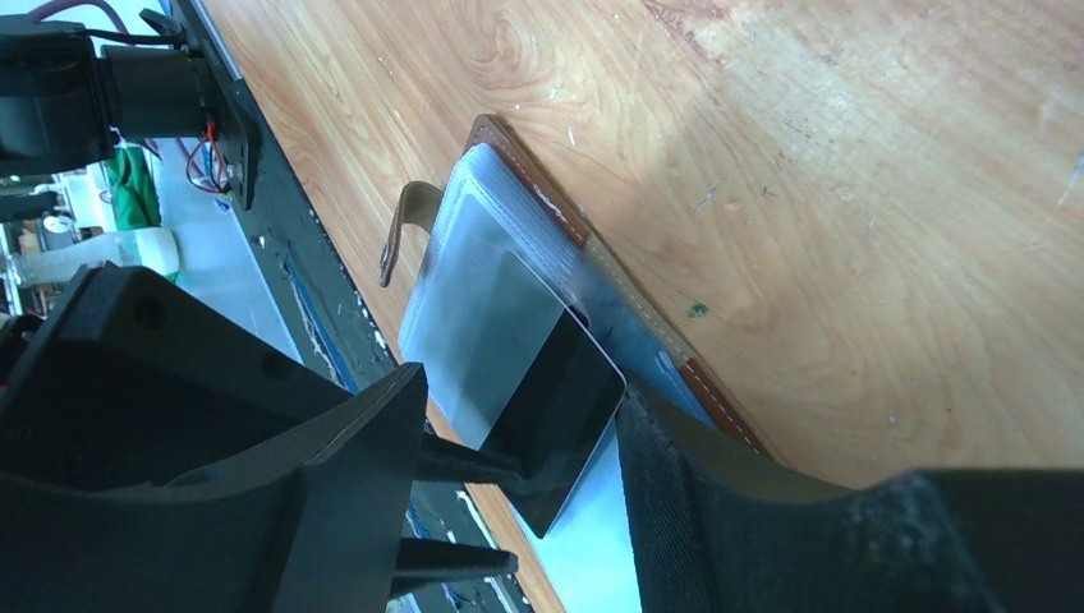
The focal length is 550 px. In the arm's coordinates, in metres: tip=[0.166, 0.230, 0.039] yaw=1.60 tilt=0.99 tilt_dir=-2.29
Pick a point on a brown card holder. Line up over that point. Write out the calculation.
Brown card holder: pixel (419, 198)
Going straight down, the gripper lands at: (556, 362)
Error right in the picture ≈ -0.082 m
Error up in the picture ≈ 0.041 m
Picture right, in the arm's axes = (cos(yaw), sin(yaw)) = (cos(1.60), sin(1.60)) = (-0.029, 1.000)
Picture up, in the arm's axes = (-sin(yaw), cos(yaw)) = (-1.000, -0.029)
Move = error right · picture right + error up · picture up = -0.082 · (-0.029, 1.000) + 0.041 · (-1.000, -0.029) = (-0.039, -0.083) m
New position = tip + move = (0.166, 0.230) + (-0.039, -0.083) = (0.127, 0.147) m
Distance to move = √((-0.039)² + (-0.083)²) = 0.092 m
Lined up to begin with (within 0.02 m)? 0.092 ≥ 0.02, so no
